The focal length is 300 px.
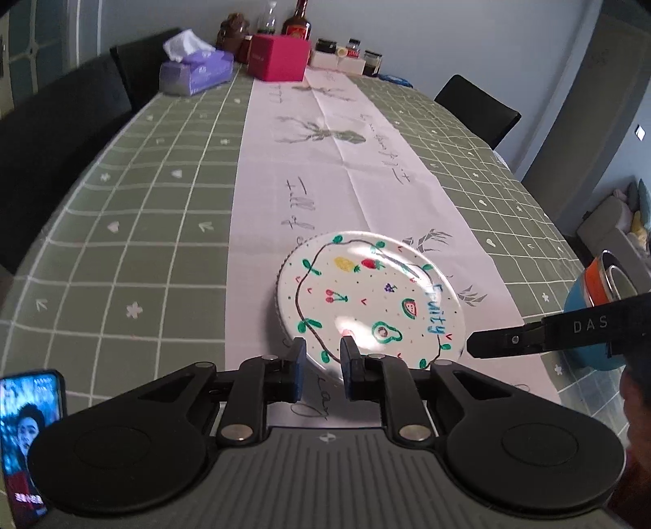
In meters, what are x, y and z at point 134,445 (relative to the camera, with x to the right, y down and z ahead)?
(-0.041, 0.037, 0.047)

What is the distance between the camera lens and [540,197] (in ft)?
7.33

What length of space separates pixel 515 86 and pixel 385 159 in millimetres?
1214

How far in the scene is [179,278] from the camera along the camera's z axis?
0.752 feet

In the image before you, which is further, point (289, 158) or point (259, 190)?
point (289, 158)

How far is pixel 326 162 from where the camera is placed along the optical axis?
40.1 cm

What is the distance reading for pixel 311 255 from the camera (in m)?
0.24

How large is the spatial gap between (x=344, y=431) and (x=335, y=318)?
5.86 inches

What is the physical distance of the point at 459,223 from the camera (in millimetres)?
374

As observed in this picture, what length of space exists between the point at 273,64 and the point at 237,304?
65.2 cm

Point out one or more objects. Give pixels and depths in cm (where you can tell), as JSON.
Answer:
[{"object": "pink box", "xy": [279, 56], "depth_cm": 59.5}, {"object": "purple tissue box", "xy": [195, 71], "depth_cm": 47.0}, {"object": "green checked tablecloth", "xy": [142, 212], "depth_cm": 26.8}, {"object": "phone", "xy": [29, 443]}]

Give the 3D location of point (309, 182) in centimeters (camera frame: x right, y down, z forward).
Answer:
(-2.1, -10.9, 35.8)

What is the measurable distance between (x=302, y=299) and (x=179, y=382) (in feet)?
0.44

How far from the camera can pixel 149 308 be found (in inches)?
8.06

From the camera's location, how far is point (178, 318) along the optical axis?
207 millimetres

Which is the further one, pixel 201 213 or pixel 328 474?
pixel 201 213

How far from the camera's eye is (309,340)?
187mm

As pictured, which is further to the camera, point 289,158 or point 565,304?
point 289,158
